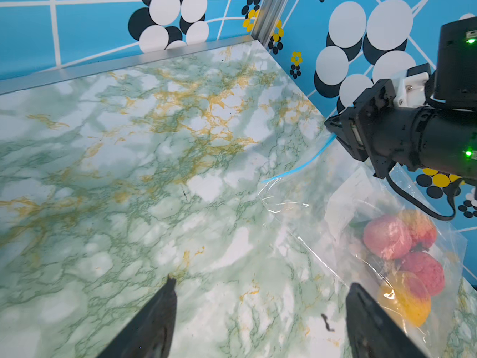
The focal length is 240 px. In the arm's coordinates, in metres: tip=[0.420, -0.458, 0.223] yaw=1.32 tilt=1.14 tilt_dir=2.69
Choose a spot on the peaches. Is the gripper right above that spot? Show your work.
Peaches: at (386, 237)
Where the gripper would land: (178, 327)
Error right in the picture ≈ 0.288 m
Error up in the picture ≈ 0.114 m
Picture right, in the arm's axes = (cos(yaw), sin(yaw)) = (cos(1.32), sin(1.32)) = (0.248, 0.969)
Picture up, in the arm's axes = (-sin(yaw), cos(yaw)) = (-0.969, 0.248)
Move = error right · picture right + error up · picture up = 0.288 · (0.248, 0.969) + 0.114 · (-0.969, 0.248) = (-0.039, 0.307) m
New position = tip + move = (0.420, -0.458) + (-0.039, 0.307) = (0.381, -0.151) m
Distance to move = √((-0.039)² + 0.307²) = 0.309 m
Lined up (within 0.02 m)? 0.309 ≥ 0.02, so no
